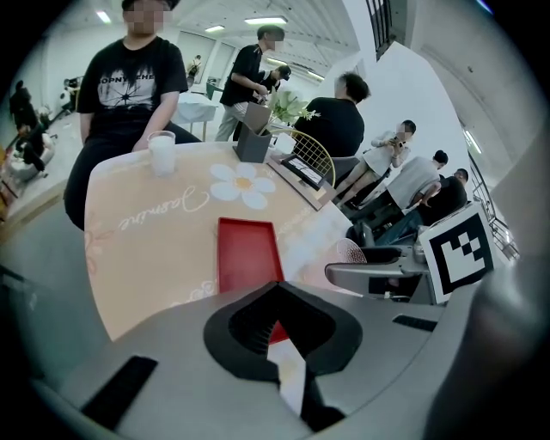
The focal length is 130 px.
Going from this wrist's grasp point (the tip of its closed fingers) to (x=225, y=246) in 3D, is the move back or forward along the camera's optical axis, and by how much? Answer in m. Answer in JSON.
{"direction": "forward", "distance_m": 0.088}

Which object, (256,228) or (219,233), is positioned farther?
(256,228)

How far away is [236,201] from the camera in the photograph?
0.267 m

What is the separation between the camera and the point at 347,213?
6.573ft

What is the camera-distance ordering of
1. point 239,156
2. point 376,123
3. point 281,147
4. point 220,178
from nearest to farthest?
point 220,178 < point 239,156 < point 281,147 < point 376,123

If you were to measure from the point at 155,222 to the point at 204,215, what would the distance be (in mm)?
82

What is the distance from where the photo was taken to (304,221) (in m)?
0.328

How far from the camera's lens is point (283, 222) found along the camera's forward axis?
0.958ft

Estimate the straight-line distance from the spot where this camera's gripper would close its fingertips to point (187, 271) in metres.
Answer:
0.139

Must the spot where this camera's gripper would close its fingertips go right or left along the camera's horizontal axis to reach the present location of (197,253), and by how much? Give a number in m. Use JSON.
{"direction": "left", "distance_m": 0.126}

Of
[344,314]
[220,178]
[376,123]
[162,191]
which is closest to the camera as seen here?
[344,314]

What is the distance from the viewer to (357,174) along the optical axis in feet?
4.890

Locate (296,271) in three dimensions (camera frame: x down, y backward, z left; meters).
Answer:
(0.099, -0.230, -0.038)

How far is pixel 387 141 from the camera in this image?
1058 mm

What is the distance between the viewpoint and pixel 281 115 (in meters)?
0.359

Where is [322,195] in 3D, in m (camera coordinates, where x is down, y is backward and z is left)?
(-0.075, -0.394, -0.146)

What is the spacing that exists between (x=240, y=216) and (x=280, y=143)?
0.634 m

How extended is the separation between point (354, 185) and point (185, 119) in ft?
7.541

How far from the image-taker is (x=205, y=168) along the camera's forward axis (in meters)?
0.280

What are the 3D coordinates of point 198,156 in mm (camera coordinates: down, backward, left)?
(-165, -293, 206)

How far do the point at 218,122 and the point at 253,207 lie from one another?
114.19 inches

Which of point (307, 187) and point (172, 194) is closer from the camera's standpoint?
point (172, 194)

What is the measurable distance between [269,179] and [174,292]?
0.339 meters

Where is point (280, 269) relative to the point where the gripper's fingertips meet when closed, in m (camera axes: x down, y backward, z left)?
(0.031, -0.099, 0.001)

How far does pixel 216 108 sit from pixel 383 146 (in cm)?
208.0

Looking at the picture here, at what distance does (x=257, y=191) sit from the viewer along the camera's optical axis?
314 mm

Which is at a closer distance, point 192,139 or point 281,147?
point 192,139
